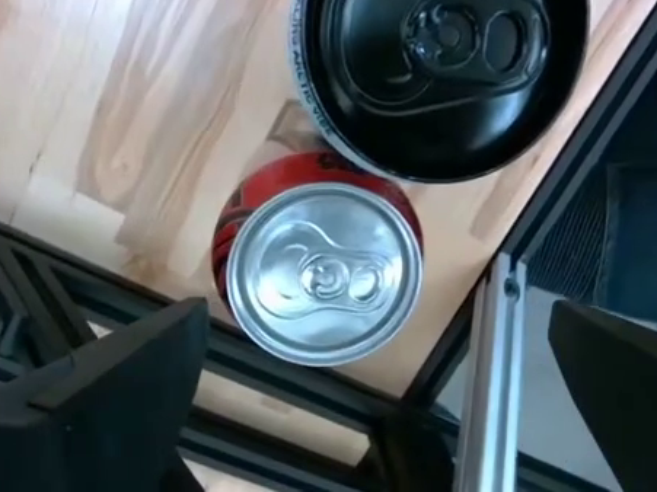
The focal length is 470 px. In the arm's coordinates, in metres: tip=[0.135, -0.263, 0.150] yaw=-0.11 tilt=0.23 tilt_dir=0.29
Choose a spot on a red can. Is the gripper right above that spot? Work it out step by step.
Red can: pixel (318, 271)
Where the gripper would land: (356, 284)
Gap right in the picture ≈ -0.010 m
Gap up in the picture ≈ 0.004 m
Picture right, in the arm's axes = (cos(yaw), sin(yaw)) = (cos(-0.11), sin(-0.11)) = (0.994, -0.110)
Picture up, in the arm's axes = (-sin(yaw), cos(yaw)) = (0.110, 0.994)
Move = gap right · picture right + gap up · picture up = -0.010 · (0.994, -0.110) + 0.004 · (0.110, 0.994) = (-0.010, 0.005) m
Target = tip + move = (0.135, -0.263) + (-0.010, 0.005) = (0.125, -0.258) m
Distance to move = √((-0.010)² + 0.005²) = 0.011 m
Lined up (within 0.02 m)? 0.011 < 0.02, so yes
